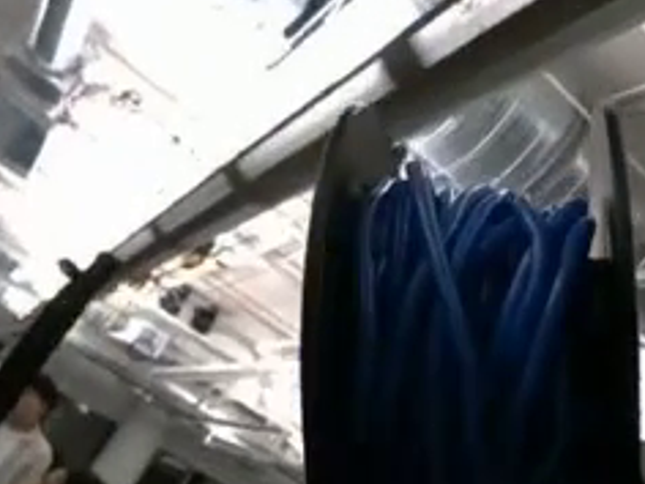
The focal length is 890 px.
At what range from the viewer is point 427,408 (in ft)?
0.323

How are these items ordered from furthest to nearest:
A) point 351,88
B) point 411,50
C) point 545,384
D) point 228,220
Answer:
point 228,220
point 351,88
point 411,50
point 545,384

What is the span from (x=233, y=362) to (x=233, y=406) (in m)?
0.279

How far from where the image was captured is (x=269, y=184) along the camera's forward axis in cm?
284.8

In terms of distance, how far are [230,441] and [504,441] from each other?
208.16 inches

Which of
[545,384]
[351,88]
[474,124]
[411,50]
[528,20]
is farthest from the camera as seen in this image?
[474,124]

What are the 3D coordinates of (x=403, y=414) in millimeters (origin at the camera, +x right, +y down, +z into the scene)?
(9, 19, 99)

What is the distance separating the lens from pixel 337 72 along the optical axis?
8.195 feet

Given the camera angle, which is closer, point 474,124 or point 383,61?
point 383,61

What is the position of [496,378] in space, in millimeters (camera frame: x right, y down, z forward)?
(20, 16, 99)

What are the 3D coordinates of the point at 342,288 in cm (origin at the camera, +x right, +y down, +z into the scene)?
(0.3, 0.6, 10.8)

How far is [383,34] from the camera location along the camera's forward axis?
2.448 m

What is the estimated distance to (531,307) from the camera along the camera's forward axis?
100mm

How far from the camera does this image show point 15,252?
5610 mm

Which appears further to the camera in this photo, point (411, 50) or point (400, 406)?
point (411, 50)

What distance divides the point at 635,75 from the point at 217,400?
348.4cm

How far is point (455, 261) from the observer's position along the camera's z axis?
4.20 inches

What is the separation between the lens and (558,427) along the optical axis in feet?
0.306

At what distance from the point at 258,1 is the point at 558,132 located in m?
0.931

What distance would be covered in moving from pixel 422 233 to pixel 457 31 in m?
1.622

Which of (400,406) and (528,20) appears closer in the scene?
(400,406)

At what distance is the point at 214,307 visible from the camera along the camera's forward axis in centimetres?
569.0

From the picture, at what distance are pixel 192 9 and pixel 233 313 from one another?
99.97 inches
